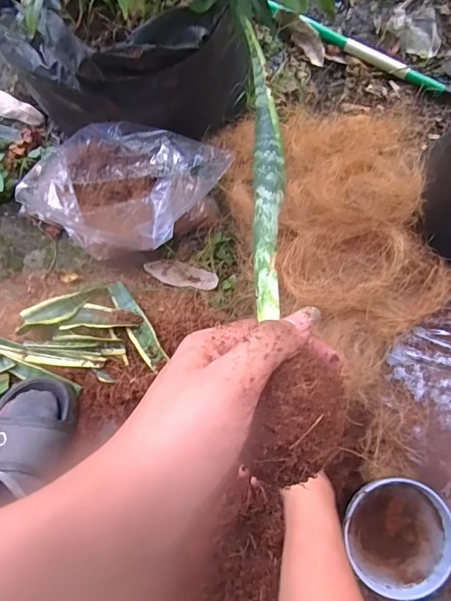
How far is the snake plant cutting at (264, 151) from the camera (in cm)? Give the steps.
Endpoints: (253, 26), (268, 319)
True span ≈ 15.5 cm
Span in pixels = √((268 − 253)² + (319 − 26)²) = 293 px
Focal length ≈ 450 px
Depth = focal length × true span / span in pixels = 450 × 15.5 / 293 = 23.8 cm
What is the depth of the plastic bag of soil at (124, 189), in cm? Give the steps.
Endpoints: (16, 185), (216, 184)
True span ≈ 31.2 cm
Span in pixels = √((216 − 16)² + (185 − 184)²) = 200 px
Depth = focal length × true span / span in pixels = 450 × 31.2 / 200 = 70.2 cm
